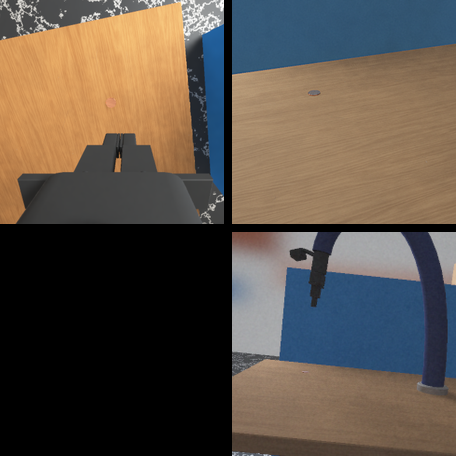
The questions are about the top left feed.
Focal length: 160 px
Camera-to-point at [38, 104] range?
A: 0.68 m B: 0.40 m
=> B
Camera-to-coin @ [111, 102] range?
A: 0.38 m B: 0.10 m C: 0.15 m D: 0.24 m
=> A
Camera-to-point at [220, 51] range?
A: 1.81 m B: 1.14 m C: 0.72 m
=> C
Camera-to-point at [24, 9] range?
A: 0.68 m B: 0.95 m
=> B
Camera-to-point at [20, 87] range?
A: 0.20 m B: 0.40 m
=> B
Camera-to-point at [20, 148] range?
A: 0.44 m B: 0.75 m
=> A
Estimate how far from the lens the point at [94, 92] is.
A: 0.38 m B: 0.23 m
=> A
